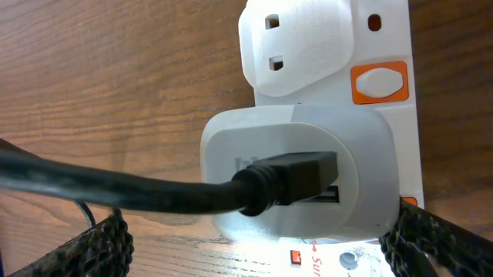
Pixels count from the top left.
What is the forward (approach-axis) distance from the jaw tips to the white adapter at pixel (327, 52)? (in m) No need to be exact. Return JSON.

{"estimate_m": 0.03}

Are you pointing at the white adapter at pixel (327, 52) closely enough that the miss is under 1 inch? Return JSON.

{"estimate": false}

